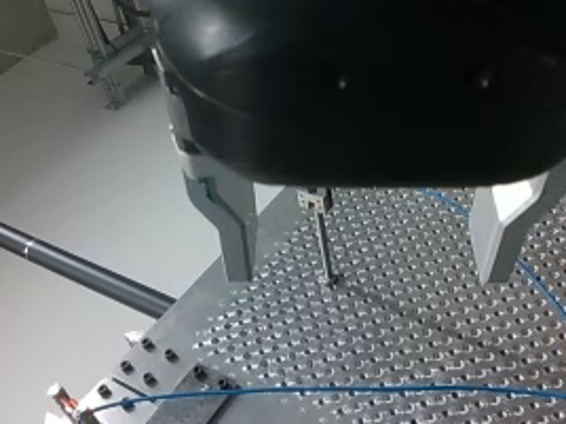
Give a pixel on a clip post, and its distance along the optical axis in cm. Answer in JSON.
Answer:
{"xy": [322, 235], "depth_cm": 62.4}

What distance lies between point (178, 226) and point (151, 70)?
0.900 metres

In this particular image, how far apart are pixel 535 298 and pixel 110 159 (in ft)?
5.901

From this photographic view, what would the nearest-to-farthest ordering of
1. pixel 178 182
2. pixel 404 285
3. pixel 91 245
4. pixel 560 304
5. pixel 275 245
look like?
pixel 560 304
pixel 404 285
pixel 275 245
pixel 91 245
pixel 178 182

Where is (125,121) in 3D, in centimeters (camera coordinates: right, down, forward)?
(-56.2, -32.4, 234.7)

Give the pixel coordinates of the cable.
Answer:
[338, 389]

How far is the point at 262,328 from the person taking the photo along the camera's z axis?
2.085 ft

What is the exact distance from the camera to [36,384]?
1.510 metres

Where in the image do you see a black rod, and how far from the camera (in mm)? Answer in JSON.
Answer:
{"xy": [22, 243], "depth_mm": 836}

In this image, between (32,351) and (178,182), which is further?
(178,182)

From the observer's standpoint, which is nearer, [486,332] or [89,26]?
[486,332]

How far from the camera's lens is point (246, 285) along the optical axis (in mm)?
682

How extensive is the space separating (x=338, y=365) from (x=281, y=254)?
0.166 metres

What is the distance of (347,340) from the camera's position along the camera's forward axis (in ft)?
1.989

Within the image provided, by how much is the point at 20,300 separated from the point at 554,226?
4.815 ft

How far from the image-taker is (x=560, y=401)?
20.51 inches

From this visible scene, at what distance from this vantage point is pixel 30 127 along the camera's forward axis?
2.425m

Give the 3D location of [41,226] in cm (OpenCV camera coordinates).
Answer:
(-72.6, 4.6, 197.8)

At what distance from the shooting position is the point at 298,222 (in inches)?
29.37

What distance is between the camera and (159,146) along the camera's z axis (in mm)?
2195
